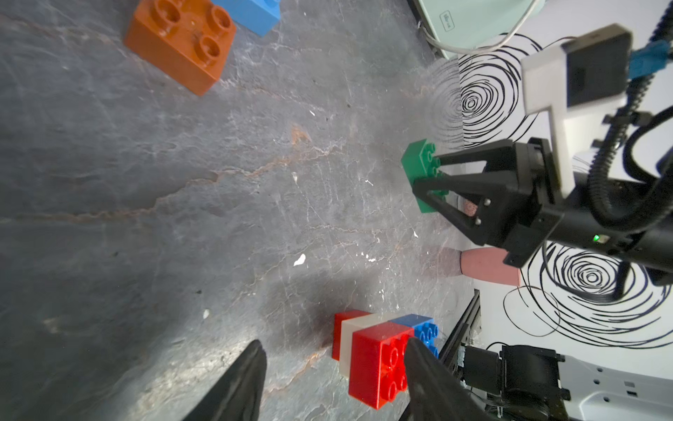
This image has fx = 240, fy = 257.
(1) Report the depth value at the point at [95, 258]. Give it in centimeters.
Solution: 8.6 cm.
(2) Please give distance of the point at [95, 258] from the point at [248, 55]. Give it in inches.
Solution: Around 4.8 in.
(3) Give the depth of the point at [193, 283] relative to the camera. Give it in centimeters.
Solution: Roughly 11.0 cm from the viewpoint.
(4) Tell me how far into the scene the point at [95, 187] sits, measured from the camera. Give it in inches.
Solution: It's 3.4 in away.
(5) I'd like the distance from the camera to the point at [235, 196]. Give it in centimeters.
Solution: That's 12.9 cm.
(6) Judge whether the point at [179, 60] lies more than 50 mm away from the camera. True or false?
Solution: True.
